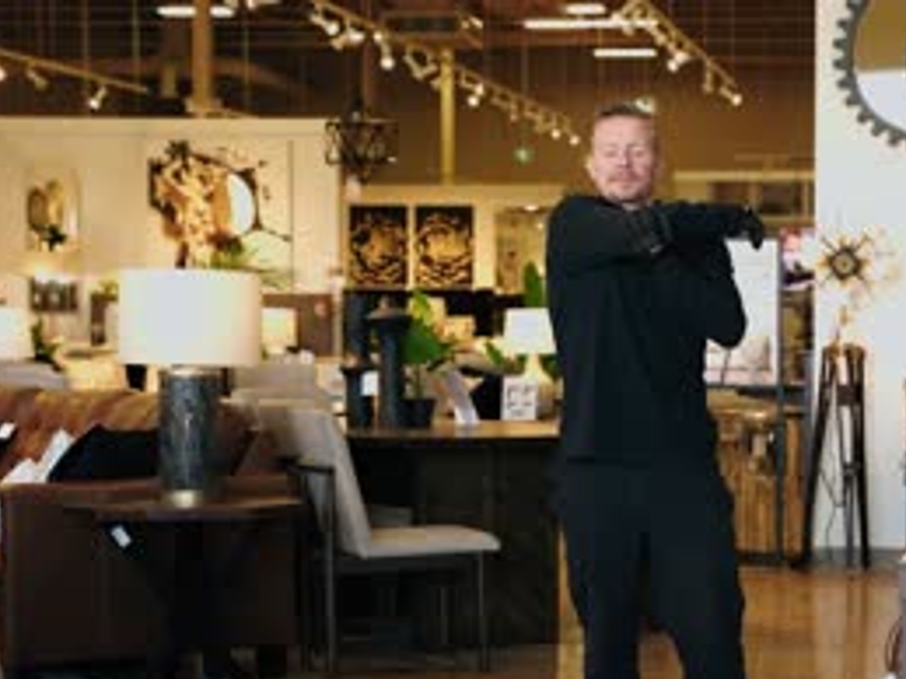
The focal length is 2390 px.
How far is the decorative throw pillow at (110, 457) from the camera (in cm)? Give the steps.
Opposite edges: (48, 474), (156, 473)
Actual size ≈ 34.1 cm
Size in the image = √((156 - 48)² + (474 - 473)²) = 108 px
Distance from the camera = focal length × actual size / size in the image = 2390 × 34.1 / 108 = 754.6 cm
